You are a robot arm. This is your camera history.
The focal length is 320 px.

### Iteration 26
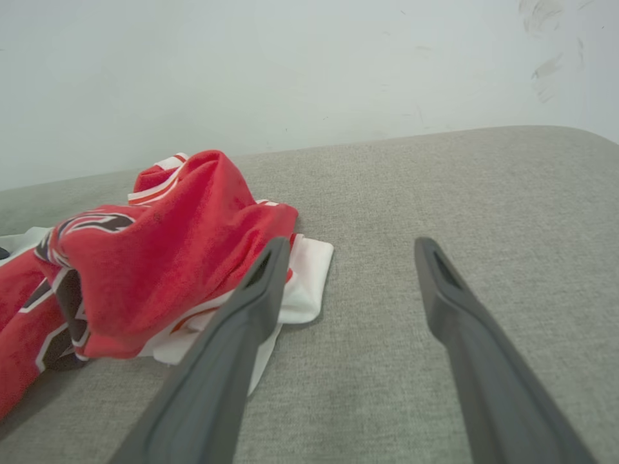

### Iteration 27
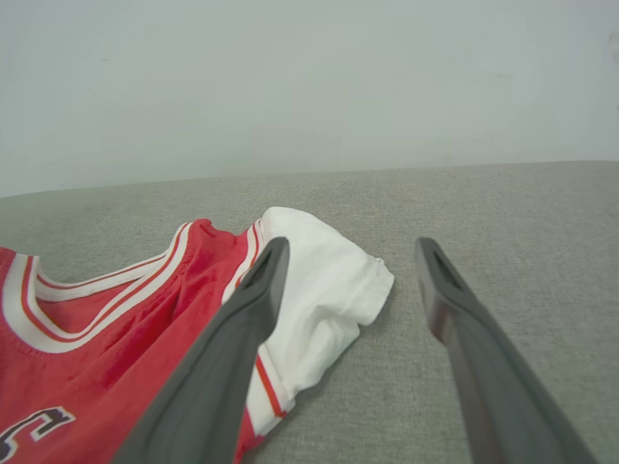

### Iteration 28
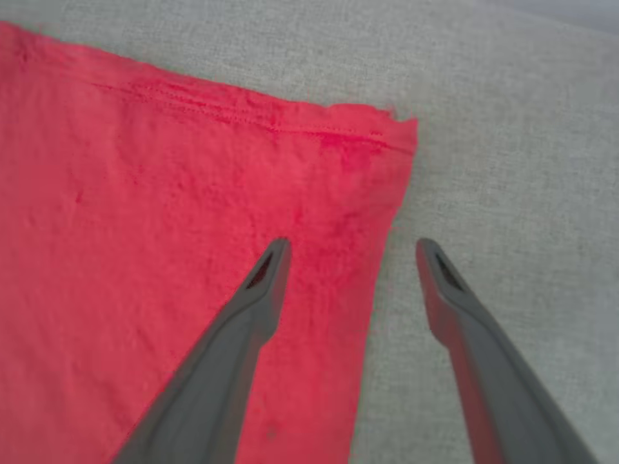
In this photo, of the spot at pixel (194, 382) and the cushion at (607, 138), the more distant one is the cushion at (607, 138).
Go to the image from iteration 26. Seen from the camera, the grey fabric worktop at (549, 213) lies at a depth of twenty-one centimetres.
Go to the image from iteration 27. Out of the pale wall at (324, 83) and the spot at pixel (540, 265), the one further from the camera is the pale wall at (324, 83).
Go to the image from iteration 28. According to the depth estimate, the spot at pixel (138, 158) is eighteen centimetres from the camera.
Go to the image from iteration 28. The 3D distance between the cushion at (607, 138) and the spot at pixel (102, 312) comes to thirty centimetres.
